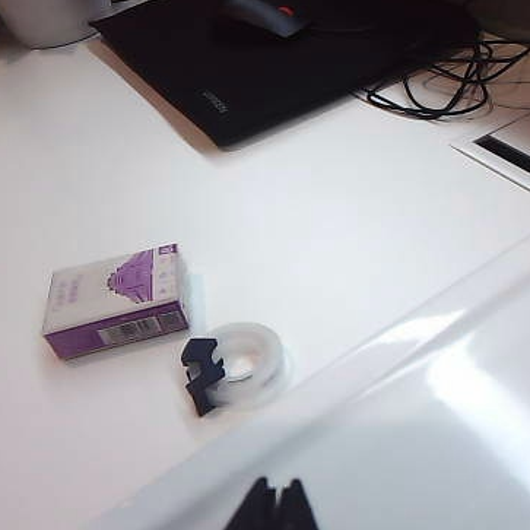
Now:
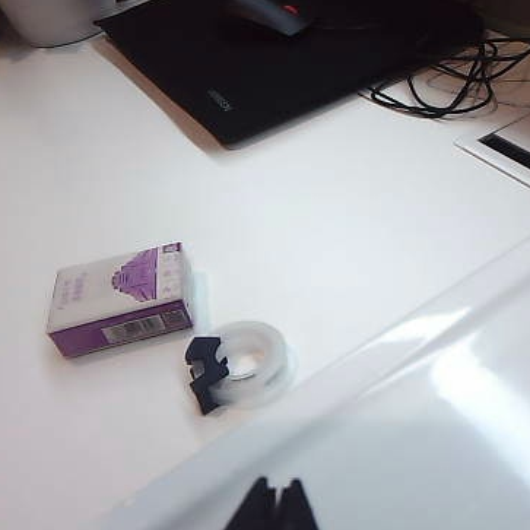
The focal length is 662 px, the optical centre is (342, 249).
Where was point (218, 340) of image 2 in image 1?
[214, 342]
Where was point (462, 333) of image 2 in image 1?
[458, 334]
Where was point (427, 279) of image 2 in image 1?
[423, 280]
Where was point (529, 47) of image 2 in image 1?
[524, 49]
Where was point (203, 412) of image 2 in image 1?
[200, 414]
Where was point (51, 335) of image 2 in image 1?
[47, 336]
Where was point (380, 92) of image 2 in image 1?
[375, 94]
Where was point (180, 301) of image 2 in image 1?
[176, 302]
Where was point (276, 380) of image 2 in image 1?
[273, 381]
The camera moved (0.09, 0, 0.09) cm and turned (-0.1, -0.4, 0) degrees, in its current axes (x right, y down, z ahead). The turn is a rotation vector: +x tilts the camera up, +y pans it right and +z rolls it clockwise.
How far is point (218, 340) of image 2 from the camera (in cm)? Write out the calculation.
Same point in image 1: (214, 342)
Lens distortion: small
Corrected for the turn = (214, 342) rotated by (0.1, 0.4, 0) degrees = (219, 341)
Shift in x = 219 - 218 = 1 px, too small to triangulate
Depth ~ 34.6 cm
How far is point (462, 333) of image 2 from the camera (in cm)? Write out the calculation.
Same point in image 1: (458, 334)
Lens distortion: small
Corrected for the turn = (458, 334) rotated by (0.1, 0.4, 0) degrees = (463, 333)
Shift in x = 463 - 462 = 1 px, too small to triangulate
Depth ~ 34.0 cm
